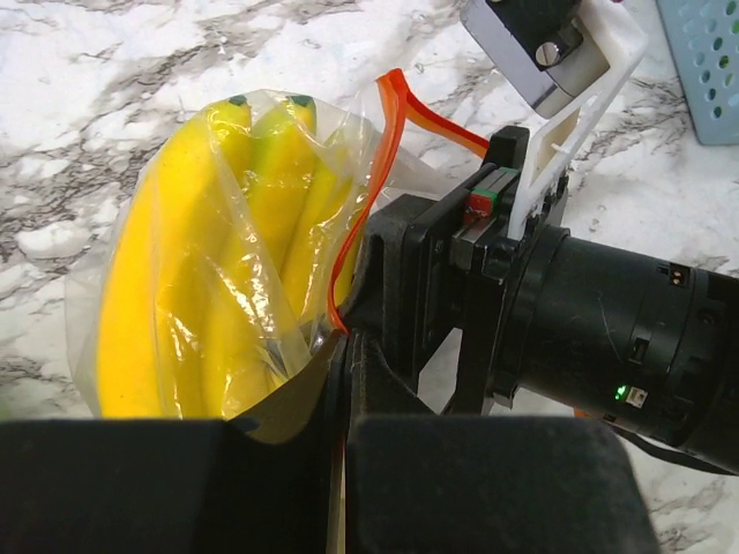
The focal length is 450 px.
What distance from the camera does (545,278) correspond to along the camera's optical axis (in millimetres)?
138

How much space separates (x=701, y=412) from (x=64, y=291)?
0.305 meters

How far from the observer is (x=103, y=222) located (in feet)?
0.894

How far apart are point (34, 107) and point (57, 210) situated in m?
0.072

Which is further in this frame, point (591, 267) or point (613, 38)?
point (591, 267)

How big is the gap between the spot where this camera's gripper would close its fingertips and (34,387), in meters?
0.210

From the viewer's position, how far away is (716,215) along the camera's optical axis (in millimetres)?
333

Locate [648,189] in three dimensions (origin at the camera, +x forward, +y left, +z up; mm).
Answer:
(330, -202, 69)

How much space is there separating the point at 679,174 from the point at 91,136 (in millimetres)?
412

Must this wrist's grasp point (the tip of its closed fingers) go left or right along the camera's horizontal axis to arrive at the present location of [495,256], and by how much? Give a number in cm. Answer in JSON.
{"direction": "right", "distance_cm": 4.1}

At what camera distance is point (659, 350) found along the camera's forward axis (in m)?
0.124

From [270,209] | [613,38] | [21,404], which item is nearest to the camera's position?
[613,38]

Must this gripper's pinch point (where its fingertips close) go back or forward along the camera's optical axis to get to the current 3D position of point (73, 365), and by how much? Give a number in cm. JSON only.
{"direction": "forward", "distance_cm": 9.8}

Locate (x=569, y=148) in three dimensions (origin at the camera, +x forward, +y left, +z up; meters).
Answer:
(0.126, -0.055, 0.038)

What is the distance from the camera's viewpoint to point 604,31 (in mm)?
109

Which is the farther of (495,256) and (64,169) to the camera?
(64,169)

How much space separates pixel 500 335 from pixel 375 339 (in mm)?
39

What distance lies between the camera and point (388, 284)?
12.4 cm

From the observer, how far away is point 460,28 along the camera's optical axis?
339 millimetres

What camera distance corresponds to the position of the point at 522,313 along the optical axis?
137mm

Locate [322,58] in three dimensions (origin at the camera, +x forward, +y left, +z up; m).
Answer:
(0.318, 0.036, 0.159)

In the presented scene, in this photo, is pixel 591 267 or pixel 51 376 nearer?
pixel 591 267

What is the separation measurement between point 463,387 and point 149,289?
130 millimetres

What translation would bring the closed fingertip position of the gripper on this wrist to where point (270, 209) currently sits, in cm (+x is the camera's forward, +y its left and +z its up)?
(4.6, 3.7, 5.0)

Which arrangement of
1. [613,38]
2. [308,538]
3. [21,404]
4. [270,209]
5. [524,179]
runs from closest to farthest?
[308,538]
[613,38]
[524,179]
[270,209]
[21,404]

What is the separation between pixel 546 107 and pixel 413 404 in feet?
0.295

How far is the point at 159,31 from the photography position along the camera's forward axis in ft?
1.002
